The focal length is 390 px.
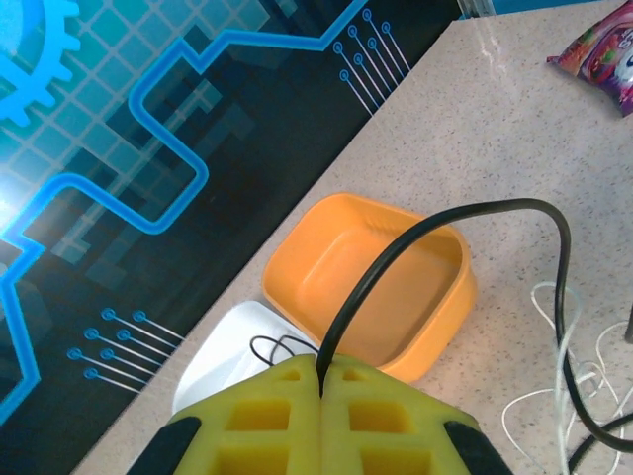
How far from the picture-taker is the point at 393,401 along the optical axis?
70 millimetres

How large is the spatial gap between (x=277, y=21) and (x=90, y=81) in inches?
10.38

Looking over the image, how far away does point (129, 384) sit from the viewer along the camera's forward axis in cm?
61.1

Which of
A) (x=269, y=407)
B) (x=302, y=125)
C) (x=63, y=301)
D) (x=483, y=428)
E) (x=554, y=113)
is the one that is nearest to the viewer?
(x=269, y=407)

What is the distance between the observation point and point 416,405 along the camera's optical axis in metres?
0.068

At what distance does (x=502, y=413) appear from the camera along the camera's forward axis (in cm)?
30.5

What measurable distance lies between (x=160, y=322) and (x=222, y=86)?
0.370 metres

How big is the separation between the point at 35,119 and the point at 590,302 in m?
0.602

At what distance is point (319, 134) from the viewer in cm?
64.3

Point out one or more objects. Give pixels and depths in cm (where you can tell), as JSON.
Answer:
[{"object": "black cable", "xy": [452, 213]}, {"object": "orange bin", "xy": [440, 336], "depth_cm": 33.4}]

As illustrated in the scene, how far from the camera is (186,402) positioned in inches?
18.02

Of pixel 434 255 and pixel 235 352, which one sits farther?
pixel 235 352

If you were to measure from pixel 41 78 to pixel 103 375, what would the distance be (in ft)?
1.383

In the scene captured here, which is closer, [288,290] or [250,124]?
[288,290]

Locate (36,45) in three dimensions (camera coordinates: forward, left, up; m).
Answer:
(0.426, 0.313, 0.214)

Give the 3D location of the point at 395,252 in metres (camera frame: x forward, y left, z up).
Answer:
(0.090, -0.018, -0.004)

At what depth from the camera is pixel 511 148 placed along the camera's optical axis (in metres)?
0.447

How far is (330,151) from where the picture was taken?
663 mm
